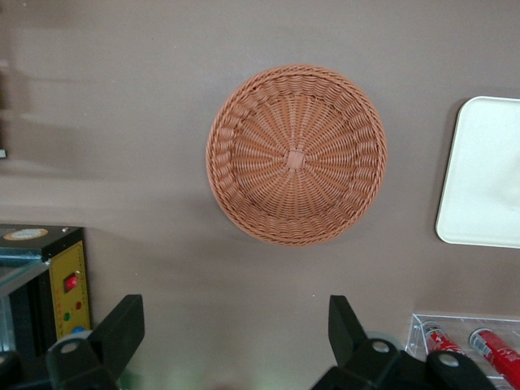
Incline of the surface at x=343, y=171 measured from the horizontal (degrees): 9°
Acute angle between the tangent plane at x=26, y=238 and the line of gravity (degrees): 2°
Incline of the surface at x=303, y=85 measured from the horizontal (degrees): 54°
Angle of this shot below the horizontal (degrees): 79°
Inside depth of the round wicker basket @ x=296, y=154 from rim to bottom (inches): 1.8 inches
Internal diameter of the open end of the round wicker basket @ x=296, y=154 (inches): 10.8 inches
